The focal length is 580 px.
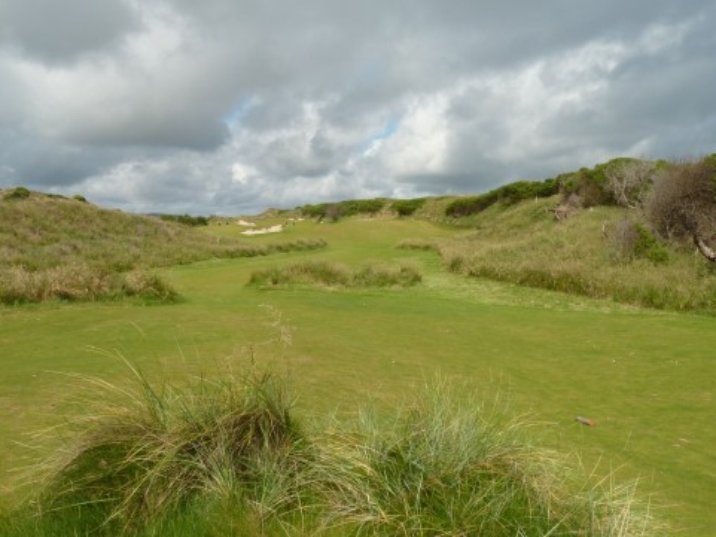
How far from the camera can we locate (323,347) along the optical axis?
851 cm

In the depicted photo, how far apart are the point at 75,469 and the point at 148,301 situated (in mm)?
9924

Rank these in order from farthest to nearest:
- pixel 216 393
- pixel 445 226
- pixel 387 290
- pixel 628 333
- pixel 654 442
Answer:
pixel 445 226 → pixel 387 290 → pixel 628 333 → pixel 654 442 → pixel 216 393

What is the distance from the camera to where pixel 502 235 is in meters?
32.6

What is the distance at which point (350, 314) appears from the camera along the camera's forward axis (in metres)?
12.1

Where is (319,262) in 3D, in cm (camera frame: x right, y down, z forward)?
(-138, -21, 2050)

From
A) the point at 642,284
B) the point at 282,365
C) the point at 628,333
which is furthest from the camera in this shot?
the point at 642,284

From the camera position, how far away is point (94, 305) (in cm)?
1174

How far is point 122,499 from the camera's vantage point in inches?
124

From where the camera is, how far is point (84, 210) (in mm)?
33690

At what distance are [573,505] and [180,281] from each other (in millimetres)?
17937

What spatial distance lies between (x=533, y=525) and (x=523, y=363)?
18.3ft

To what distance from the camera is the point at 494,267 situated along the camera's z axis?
1951 centimetres

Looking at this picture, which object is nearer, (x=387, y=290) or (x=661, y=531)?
(x=661, y=531)

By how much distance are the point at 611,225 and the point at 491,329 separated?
14375 mm

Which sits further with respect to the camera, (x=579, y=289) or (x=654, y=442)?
(x=579, y=289)

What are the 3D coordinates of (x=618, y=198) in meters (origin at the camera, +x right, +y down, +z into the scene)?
(12.53, -3.36, 27.85)

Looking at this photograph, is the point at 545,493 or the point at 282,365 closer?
the point at 545,493

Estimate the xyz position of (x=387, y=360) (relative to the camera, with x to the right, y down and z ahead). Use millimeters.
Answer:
(414, 1283, 8013)

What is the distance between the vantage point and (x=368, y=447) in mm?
3266

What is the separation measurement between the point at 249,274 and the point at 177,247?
12553mm

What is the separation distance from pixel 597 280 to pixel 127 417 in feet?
47.2

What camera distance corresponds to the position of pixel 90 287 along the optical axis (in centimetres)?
1268
